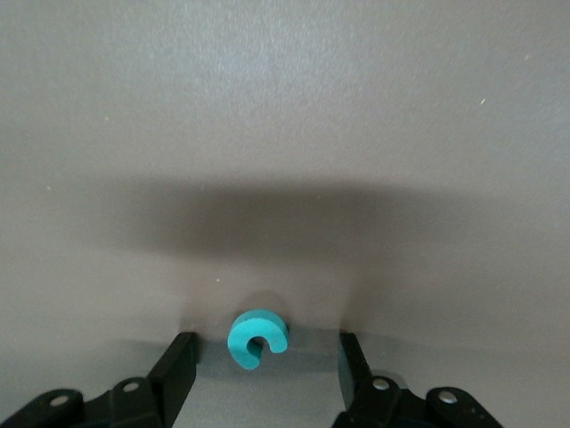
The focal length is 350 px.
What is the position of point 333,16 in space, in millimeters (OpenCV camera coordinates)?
(16, -72, 122)

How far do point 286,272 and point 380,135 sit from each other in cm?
6.6

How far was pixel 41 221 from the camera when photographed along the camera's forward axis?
13.6cm

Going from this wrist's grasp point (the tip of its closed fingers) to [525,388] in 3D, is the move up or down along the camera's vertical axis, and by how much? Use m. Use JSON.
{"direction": "down", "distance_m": 0.018}

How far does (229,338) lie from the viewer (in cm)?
14.4

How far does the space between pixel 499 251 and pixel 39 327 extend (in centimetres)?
19.9

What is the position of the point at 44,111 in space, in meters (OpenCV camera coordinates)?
(-0.090, -0.039, 0.126)

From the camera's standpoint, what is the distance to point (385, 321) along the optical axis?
151mm

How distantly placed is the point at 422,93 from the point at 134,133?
0.359 feet

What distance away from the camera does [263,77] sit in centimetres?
12.6

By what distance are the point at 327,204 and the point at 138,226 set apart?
0.249 ft

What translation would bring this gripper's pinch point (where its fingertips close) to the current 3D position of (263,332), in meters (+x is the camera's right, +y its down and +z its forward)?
(0.000, -0.015, -0.020)

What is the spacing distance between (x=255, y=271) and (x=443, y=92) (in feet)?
0.332

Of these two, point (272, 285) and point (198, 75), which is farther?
point (272, 285)

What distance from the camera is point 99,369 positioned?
0.501ft

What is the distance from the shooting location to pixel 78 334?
14.8 cm

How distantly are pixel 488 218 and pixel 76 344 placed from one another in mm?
184

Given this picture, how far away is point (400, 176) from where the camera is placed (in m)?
0.137

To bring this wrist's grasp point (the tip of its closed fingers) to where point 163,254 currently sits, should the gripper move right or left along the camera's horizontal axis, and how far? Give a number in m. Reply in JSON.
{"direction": "left", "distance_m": 0.041}

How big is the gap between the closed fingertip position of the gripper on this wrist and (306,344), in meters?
0.023

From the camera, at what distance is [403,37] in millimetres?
124

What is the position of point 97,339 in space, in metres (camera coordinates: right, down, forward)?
(-0.083, 0.053, 0.149)

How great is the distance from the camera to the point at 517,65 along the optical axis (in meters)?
0.128
